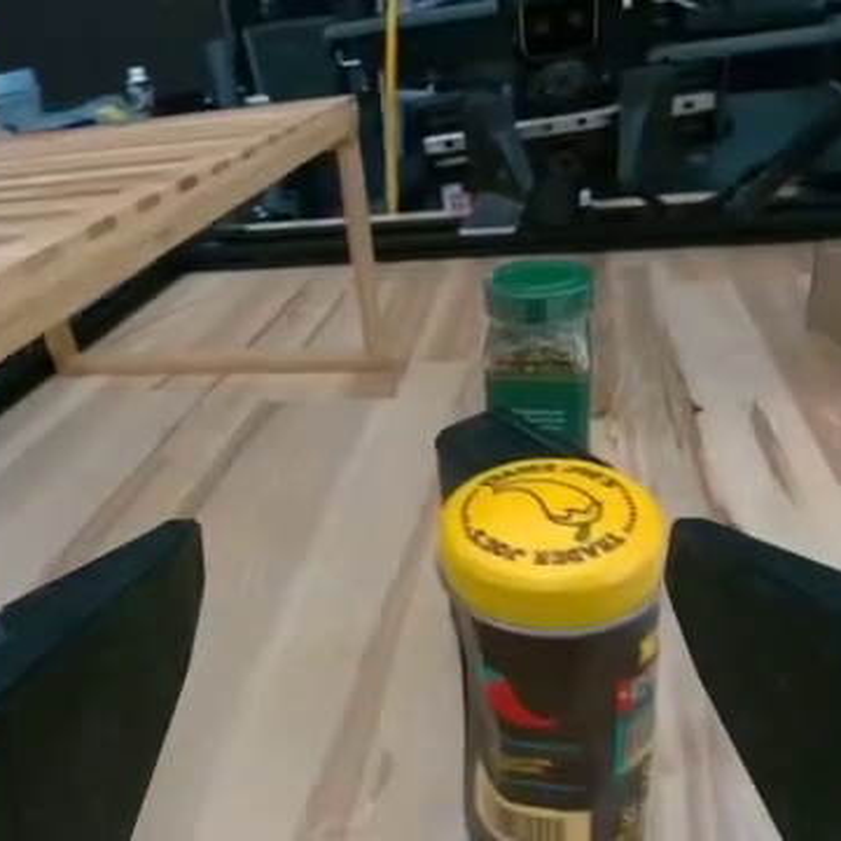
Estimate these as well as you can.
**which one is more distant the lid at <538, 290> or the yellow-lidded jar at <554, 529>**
lid

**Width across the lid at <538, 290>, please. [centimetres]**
4.0

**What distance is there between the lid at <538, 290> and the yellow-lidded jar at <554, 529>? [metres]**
0.160

